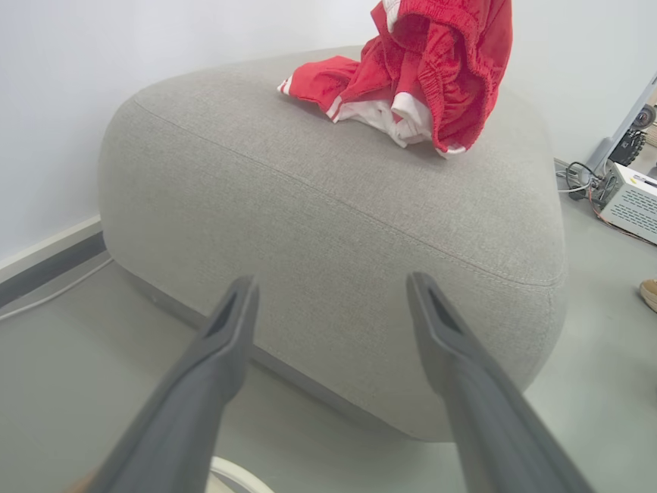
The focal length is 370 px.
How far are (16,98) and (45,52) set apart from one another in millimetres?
63

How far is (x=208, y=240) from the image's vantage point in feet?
1.30

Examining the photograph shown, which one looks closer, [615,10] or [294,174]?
[294,174]

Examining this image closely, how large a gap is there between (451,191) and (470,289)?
9.9cm

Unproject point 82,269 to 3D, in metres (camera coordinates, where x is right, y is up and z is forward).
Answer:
(-0.398, -0.038, 0.606)

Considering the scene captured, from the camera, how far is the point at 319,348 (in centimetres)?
40.8

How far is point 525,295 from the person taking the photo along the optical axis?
31.9cm

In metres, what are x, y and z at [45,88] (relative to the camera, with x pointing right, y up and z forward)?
(-0.343, 0.192, 0.438)

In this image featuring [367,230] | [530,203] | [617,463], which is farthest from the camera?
[617,463]

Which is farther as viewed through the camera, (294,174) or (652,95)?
(652,95)

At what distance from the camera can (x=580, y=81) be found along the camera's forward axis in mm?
1330

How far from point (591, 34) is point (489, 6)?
1.38 m

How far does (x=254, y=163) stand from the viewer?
36.0 centimetres

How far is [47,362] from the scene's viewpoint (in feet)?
1.59

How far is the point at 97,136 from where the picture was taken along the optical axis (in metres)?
0.54

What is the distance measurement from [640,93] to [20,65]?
177.8 cm

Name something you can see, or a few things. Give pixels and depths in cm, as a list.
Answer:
- white box [650,215]: 119.1 cm
- seat [339,196]: 34.1 cm

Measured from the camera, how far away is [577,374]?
2.310ft
